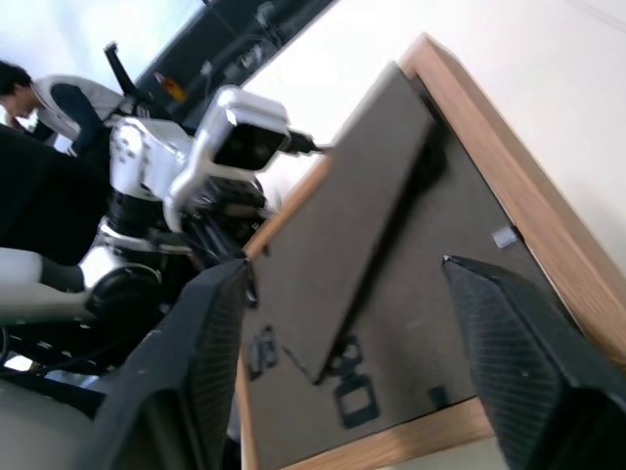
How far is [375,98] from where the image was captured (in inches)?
6.54

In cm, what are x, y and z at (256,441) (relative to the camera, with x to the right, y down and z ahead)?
(-2.5, 9.9, 18.3)

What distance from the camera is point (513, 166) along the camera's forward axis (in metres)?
0.113

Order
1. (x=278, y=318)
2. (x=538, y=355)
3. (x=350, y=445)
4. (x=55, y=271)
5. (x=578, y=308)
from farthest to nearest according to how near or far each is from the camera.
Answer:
1. (x=55, y=271)
2. (x=278, y=318)
3. (x=350, y=445)
4. (x=578, y=308)
5. (x=538, y=355)

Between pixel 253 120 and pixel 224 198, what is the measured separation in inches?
2.07

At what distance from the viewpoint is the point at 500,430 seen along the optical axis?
7.4 cm

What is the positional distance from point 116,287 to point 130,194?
0.108 meters

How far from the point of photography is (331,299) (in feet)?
0.533

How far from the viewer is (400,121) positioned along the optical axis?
0.494ft

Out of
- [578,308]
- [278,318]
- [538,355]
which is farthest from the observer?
[278,318]

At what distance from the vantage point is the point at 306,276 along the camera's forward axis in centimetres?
18.0

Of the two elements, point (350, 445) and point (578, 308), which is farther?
point (350, 445)

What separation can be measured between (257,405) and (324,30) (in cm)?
56.9

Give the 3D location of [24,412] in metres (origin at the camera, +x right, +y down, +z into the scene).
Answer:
(-0.224, 0.140, 0.298)

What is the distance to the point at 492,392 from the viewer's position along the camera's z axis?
0.076 meters

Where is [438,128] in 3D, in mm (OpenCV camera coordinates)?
(47, -39, 140)

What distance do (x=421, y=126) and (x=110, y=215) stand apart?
312mm

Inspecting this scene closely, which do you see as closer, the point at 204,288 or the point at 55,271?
the point at 204,288

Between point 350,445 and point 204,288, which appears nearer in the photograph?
point 204,288

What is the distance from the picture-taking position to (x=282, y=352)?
182 mm

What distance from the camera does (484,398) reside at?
0.263 ft

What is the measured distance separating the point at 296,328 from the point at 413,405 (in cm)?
6.8

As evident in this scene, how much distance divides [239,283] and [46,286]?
0.338 meters
